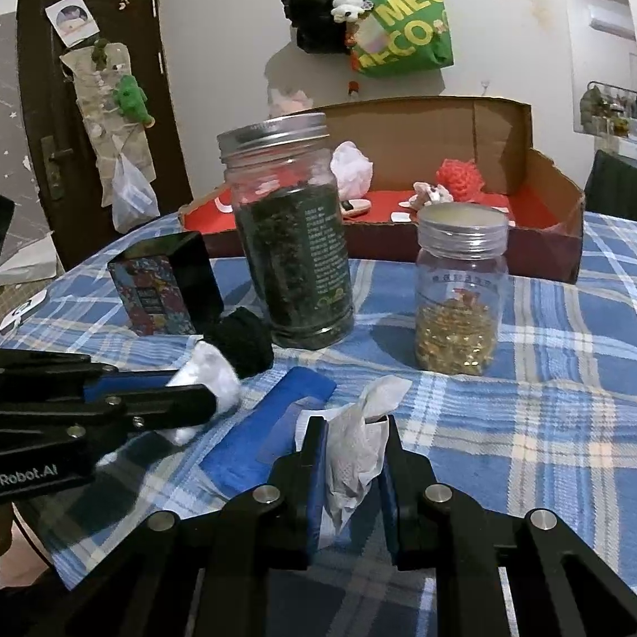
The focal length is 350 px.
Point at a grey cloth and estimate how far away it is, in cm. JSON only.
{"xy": [623, 187], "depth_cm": 70.4}
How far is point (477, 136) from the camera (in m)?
0.381
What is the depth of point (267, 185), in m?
0.146
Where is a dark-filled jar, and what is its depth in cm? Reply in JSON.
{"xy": [284, 192], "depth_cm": 14.9}
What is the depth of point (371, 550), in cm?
10.2
